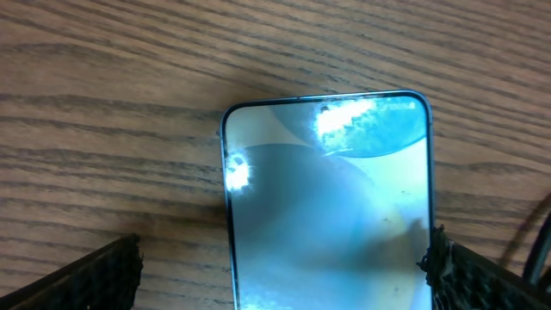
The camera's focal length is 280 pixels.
Relative to my fingertips, how far to the side is the phone seen at [328, 154]?

right: 19 millimeters

How much farther forward along the approach axis is the phone seen at [328, 154] than the fingertips?

19 millimeters

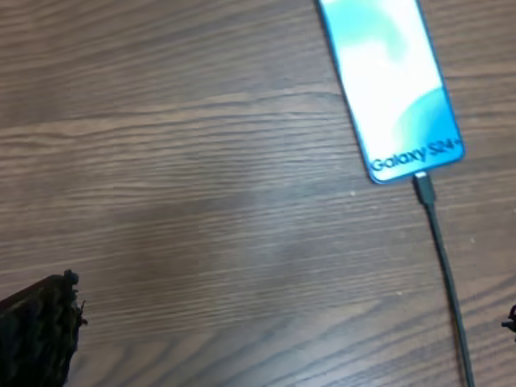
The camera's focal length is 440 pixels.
Relative to my fingertips, how far to the side is the phone seen at [398, 99]?

right: 84 millimeters

How much farther forward along the approach axis is the phone seen at [398, 99] than the fingertips?

235 millimeters

